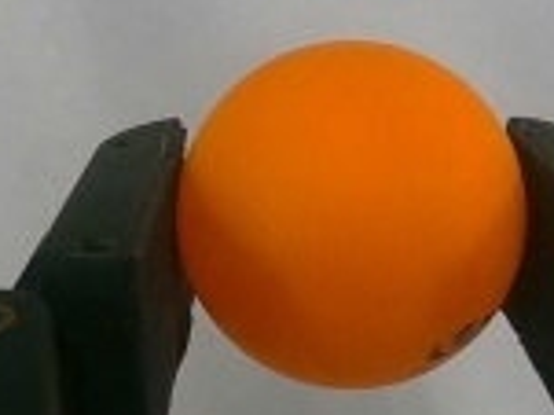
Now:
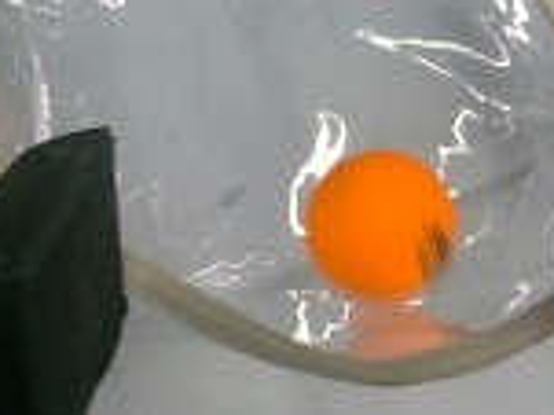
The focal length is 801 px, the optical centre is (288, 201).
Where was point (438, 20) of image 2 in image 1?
out of view
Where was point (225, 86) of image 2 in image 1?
out of view
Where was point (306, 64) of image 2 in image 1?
out of view
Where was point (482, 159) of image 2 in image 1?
out of view
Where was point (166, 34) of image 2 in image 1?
out of view
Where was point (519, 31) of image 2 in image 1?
out of view
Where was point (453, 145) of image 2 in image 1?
out of view
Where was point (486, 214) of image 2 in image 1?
out of view
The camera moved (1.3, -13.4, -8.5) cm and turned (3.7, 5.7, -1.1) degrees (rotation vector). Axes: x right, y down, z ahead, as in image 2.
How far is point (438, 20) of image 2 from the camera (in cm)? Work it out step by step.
Match in image 1: out of view, so can't triangulate
Depth ≈ 33.6 cm
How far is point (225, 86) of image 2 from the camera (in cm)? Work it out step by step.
Match in image 1: out of view, so can't triangulate
Depth ≈ 33.6 cm
